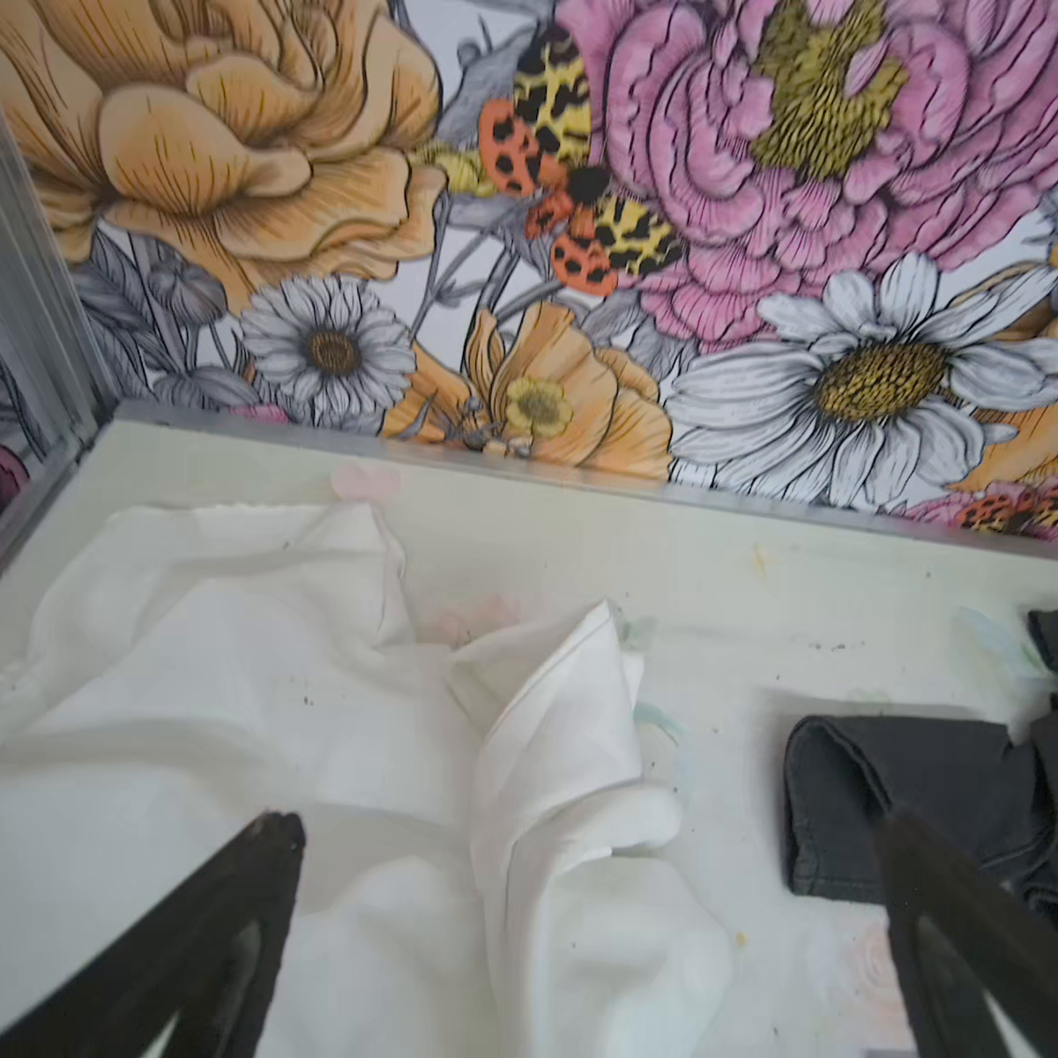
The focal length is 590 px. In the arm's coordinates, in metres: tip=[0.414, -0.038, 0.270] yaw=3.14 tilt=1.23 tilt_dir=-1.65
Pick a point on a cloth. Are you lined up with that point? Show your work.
Cloth: pixel (226, 685)
Going straight down, the gripper lands at: (460, 1025)
Offset right in the image ≈ -0.152 m
Offset up in the image ≈ 0.140 m
Image right, in the arm's axes = (cos(yaw), sin(yaw)) = (cos(3.14), sin(3.14)) = (-1.000, 0.002)
Image up, in the arm's axes = (-sin(yaw), cos(yaw)) = (-0.002, -1.000)
Move = offset right × image right + offset up × image up = -0.152 × (-1.000, 0.002) + 0.140 × (-0.002, -1.000) = (0.152, -0.140) m
Goal = tip + move = (0.414, -0.038) + (0.152, -0.140) = (0.566, -0.178) m
Length of the move = √(0.152² + (-0.140)²) = 0.207 m
Lined up (within 0.02 m)? 0.207 ≥ 0.02, so no
